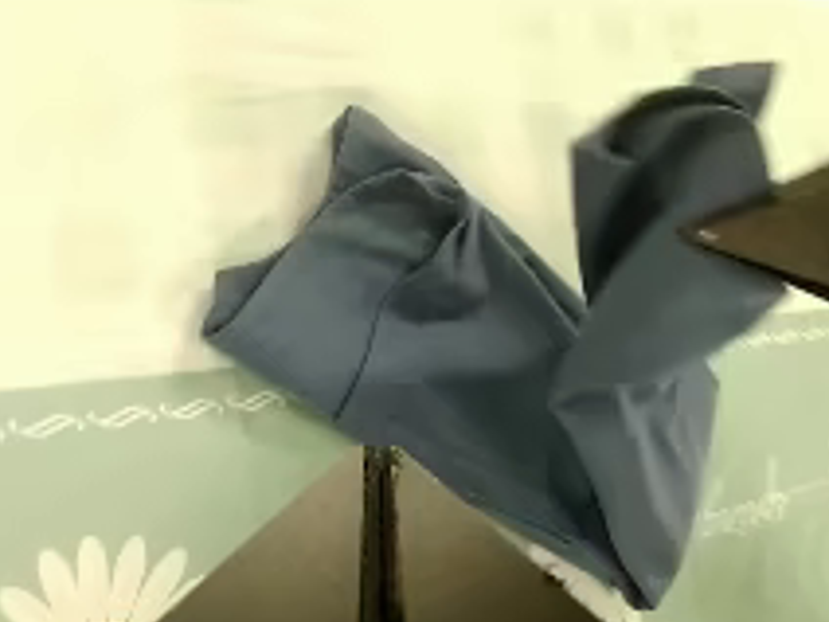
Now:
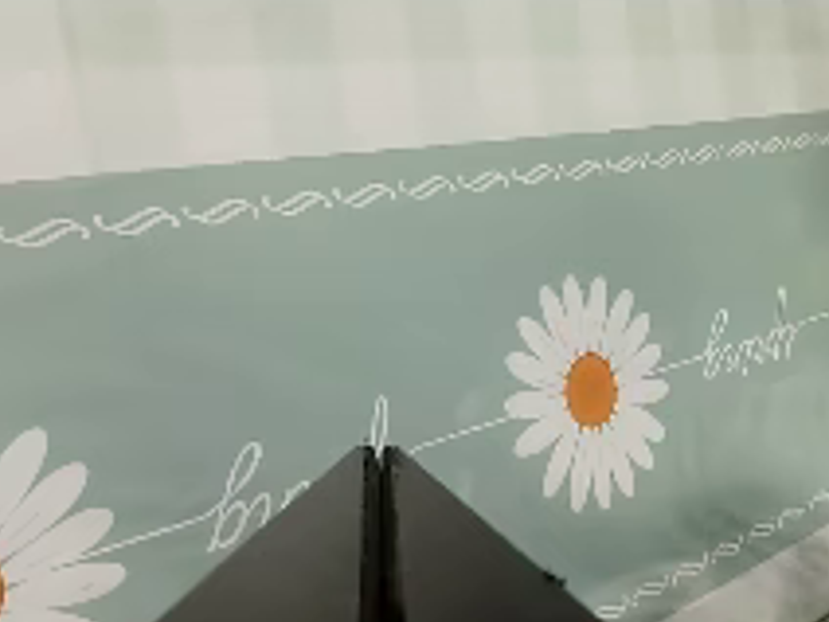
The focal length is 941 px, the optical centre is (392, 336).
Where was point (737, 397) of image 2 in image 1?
[742, 561]
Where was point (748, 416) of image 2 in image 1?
[753, 579]
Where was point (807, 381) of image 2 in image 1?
[809, 551]
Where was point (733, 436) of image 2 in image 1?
[739, 595]
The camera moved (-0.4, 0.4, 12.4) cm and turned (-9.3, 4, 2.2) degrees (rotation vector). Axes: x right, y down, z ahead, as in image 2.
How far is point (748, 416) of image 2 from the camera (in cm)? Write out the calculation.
Same point in image 1: (753, 579)
Lens distortion: small
Without the rotation = (753, 579) rotated by (9.3, -4, -2.2) degrees = (677, 406)
Disparity in x = 677 - 748 = -71 px
Pixels from centre = 677 - 392 = 285 px
Depth = (focal length * move right - pixels from centre * move ahead) / disparity = (941 * (-0.4) - 285 * 12.4) / (-71) = (-376.4 - 3534) / (-71) = -3910.4 / (-71) = 55.1 cm
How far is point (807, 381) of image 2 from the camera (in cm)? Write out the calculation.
Same point in image 1: (809, 551)
Lens distortion: small
Without the rotation = (809, 551) rotated by (9.3, -4, -2.2) degrees = (729, 377)
Disparity in x = 729 - 807 = -78 px
Pixels from centre = 729 - 392 = 337 px
Depth = (focal length * move right - pixels from centre * move ahead) / disparity = (941 * (-0.4) - 337 * 12.4) / (-78) = (-376.4 - 4178.8) / (-78) = -4555.2 / (-78) = 58.4 cm
